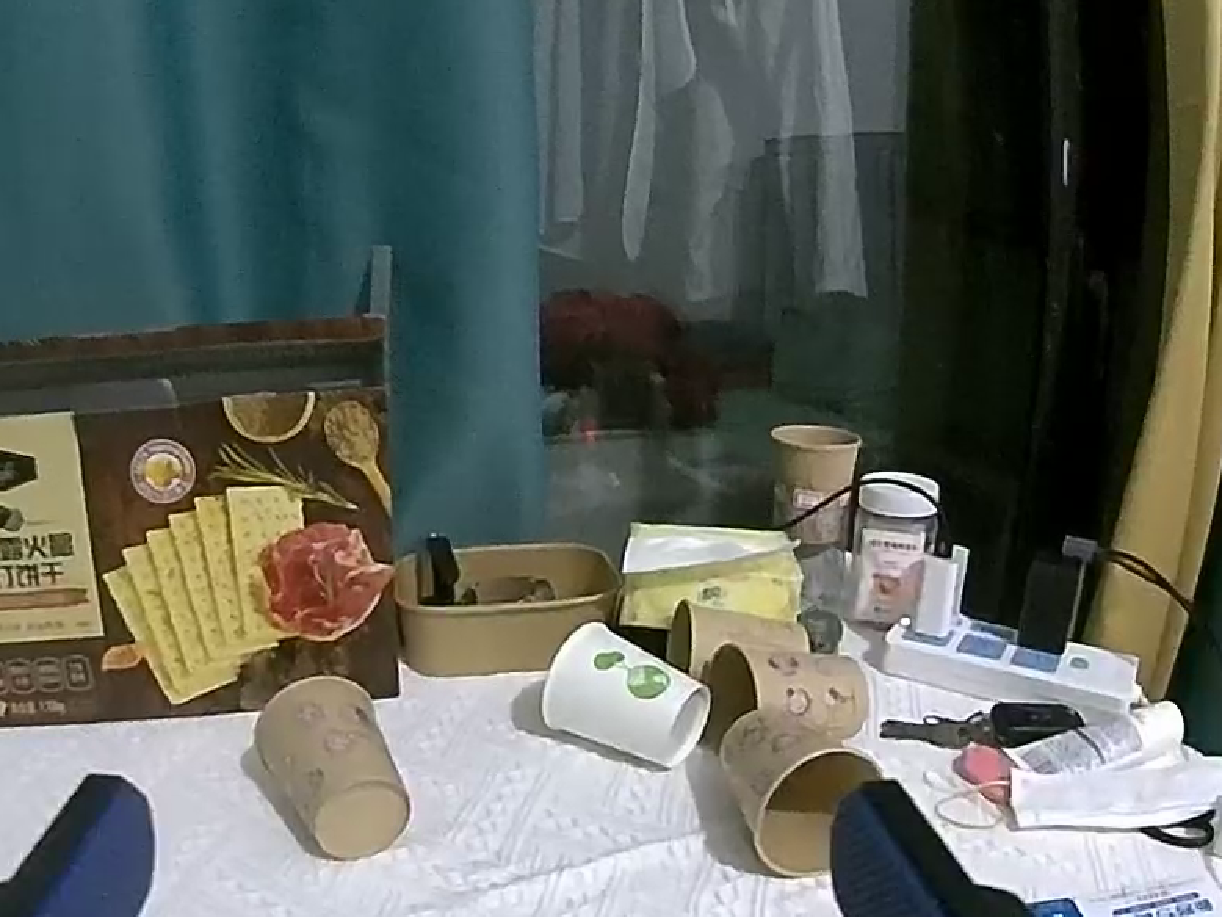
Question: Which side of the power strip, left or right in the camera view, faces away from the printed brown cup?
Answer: right

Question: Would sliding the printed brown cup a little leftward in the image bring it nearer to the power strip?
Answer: no

